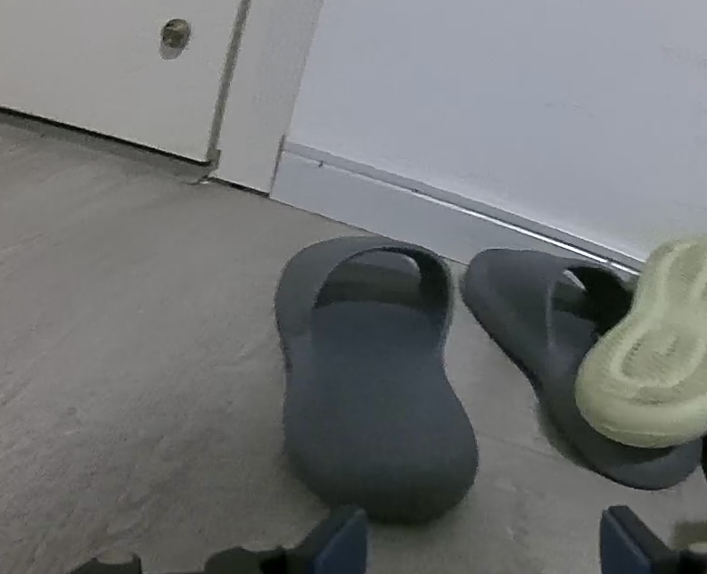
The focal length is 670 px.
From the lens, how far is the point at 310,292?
0.43 meters

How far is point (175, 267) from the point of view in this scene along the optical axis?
485 millimetres

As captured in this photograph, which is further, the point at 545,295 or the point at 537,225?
the point at 537,225

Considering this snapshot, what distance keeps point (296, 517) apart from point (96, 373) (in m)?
0.15

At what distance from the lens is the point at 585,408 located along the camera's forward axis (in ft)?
1.19

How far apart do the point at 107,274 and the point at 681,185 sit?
47.9 cm

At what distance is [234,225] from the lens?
0.57m

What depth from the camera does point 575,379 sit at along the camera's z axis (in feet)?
1.25

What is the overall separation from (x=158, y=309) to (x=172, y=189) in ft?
0.69

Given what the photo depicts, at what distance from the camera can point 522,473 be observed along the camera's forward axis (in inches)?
14.43

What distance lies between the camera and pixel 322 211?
62.9 cm

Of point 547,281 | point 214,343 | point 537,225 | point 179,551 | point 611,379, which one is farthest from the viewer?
point 537,225

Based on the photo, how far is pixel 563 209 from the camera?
57.8cm

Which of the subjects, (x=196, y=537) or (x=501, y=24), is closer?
(x=196, y=537)

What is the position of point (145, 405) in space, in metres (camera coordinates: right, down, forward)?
(-0.115, 0.061, 0.348)

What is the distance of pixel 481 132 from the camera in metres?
0.57

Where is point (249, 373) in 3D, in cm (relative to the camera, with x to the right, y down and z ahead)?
(-6.3, 5.1, 39.6)

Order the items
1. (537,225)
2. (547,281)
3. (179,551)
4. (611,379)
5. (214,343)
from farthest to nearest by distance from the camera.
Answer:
(537,225) → (547,281) → (214,343) → (611,379) → (179,551)

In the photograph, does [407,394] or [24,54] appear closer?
[407,394]

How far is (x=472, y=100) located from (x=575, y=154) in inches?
4.03

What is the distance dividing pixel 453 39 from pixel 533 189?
0.15 m

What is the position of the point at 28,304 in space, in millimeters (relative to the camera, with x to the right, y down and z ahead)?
(-215, 6, 401)

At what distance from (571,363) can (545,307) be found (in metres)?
0.05
